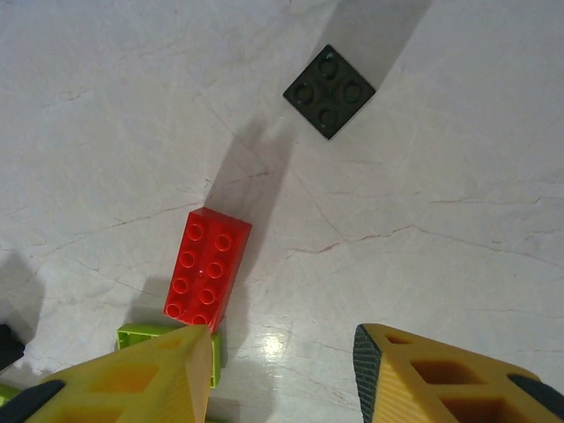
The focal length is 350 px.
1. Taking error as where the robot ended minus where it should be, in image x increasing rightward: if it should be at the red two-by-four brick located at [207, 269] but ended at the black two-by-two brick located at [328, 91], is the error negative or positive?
positive
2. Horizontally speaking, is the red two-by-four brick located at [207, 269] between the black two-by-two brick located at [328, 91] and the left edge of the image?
yes
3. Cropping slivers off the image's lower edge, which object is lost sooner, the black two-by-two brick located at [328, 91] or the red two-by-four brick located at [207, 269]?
the red two-by-four brick
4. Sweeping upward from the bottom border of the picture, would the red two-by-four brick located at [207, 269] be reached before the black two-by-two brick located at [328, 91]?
yes
